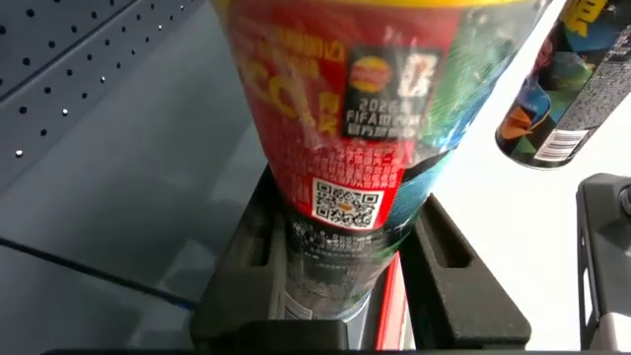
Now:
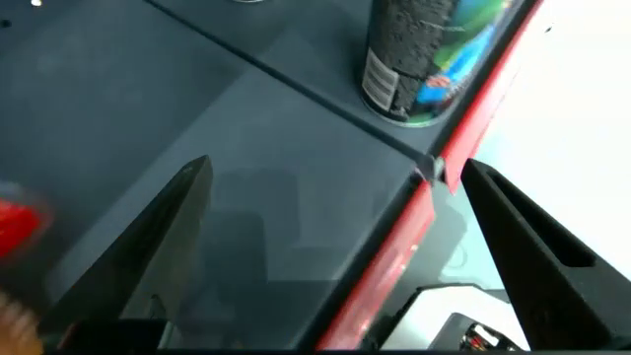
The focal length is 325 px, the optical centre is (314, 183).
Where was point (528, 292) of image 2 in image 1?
on the gripper
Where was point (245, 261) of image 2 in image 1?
out of view
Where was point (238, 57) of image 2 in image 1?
[132, 283]
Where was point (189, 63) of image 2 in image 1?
[73, 309]
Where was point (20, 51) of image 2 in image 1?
out of view
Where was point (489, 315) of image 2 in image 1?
out of view
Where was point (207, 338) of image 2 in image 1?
out of view
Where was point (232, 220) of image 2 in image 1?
out of view
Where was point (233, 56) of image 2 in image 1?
[126, 283]
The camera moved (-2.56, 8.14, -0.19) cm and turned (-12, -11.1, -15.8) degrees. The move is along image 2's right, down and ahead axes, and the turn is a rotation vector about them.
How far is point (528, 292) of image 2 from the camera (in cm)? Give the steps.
Same point in image 1: it moves with the camera, so can't triangulate
Estimated depth ≈ 8.9 cm
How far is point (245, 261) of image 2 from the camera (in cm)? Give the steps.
Same point in image 1: out of view, so can't triangulate
Estimated depth ≈ 18.1 cm
